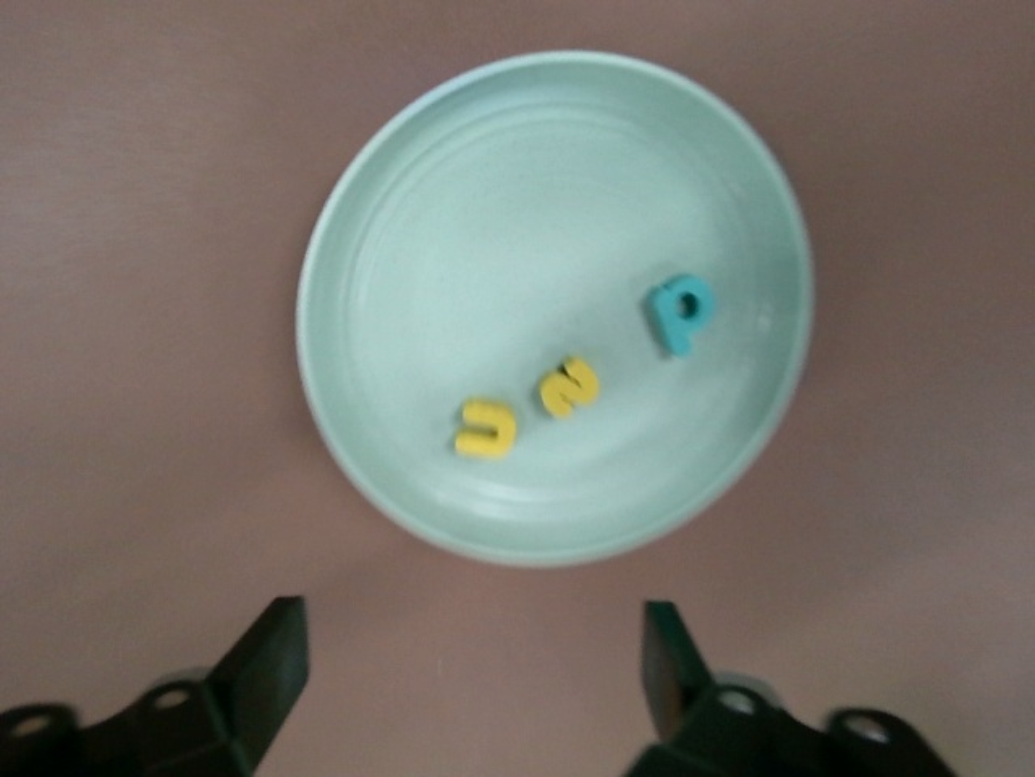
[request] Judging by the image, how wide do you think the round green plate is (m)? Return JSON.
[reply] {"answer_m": 0.198}
